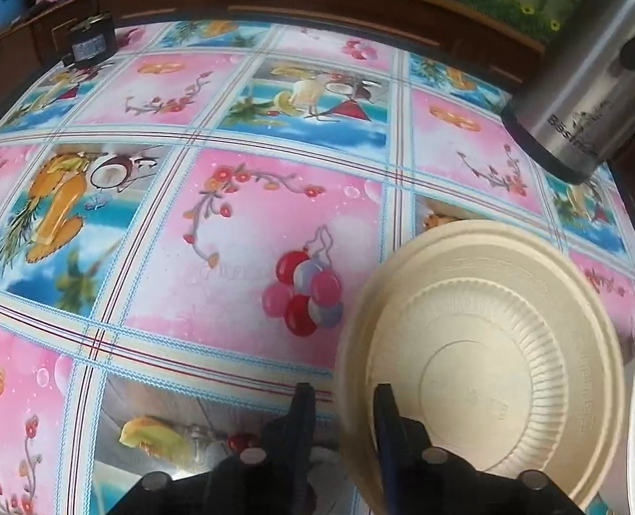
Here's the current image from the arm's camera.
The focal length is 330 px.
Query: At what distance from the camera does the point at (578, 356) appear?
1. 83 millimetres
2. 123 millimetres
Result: 2.
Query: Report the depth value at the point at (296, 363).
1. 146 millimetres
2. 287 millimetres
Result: 1.
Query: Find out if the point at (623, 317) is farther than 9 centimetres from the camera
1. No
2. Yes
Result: 2.
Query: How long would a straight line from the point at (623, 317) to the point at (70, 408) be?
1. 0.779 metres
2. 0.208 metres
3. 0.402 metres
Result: 3.
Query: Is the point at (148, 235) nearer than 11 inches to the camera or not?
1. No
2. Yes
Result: 2.
